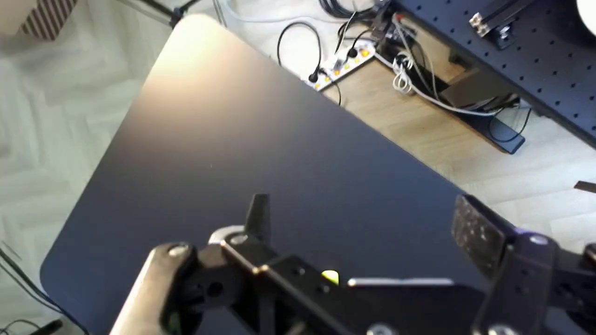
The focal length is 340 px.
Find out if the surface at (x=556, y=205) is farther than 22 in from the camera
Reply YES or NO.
YES.
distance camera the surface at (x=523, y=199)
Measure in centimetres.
127.7 cm.
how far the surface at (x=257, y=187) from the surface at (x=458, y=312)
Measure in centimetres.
55.5 cm.
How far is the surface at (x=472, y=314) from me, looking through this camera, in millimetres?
85 mm.
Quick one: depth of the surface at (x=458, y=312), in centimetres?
8.5 cm.
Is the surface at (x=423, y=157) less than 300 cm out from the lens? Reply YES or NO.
YES.
